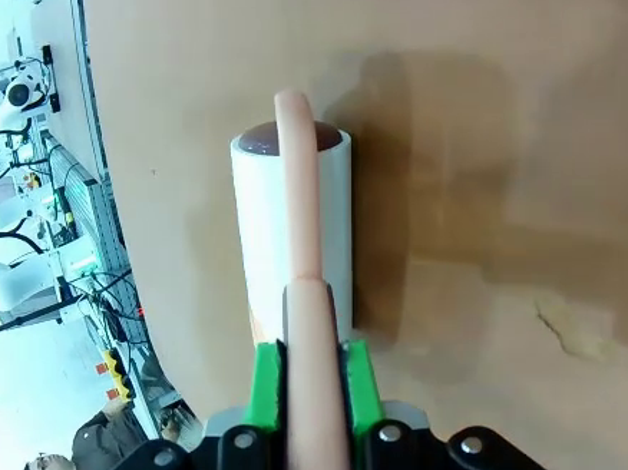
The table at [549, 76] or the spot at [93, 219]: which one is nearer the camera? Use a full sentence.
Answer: Checking the table at [549, 76] against the spot at [93, 219], the one with less depth is the table at [549, 76].
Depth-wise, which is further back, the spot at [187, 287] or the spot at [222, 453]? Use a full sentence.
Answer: Of the spot at [187, 287] and the spot at [222, 453], the camera is farther from the spot at [187, 287].
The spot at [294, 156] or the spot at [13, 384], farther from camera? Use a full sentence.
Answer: Of the spot at [294, 156] and the spot at [13, 384], the one sitting further away is the spot at [13, 384].
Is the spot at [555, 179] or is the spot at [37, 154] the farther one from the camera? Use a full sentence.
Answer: Between the spot at [37, 154] and the spot at [555, 179], the one that lies farther from the camera is the spot at [37, 154].
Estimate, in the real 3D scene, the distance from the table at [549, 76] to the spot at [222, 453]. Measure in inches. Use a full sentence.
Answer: The straight-line distance between the table at [549, 76] and the spot at [222, 453] is 4.9 inches.
